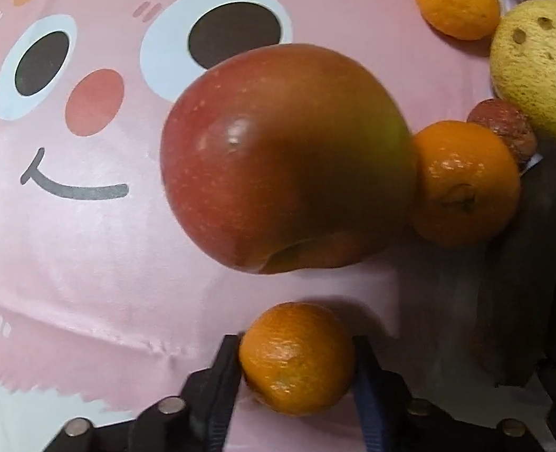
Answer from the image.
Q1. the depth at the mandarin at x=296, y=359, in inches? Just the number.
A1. 3.6

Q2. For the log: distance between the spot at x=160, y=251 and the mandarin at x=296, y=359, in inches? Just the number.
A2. 2.7

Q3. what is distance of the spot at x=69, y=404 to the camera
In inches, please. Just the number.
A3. 4.9

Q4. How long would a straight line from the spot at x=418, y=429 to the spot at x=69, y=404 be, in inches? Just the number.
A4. 6.4

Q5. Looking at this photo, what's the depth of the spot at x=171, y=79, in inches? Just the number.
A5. 4.9

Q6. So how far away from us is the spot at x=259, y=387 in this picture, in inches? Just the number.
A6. 3.7

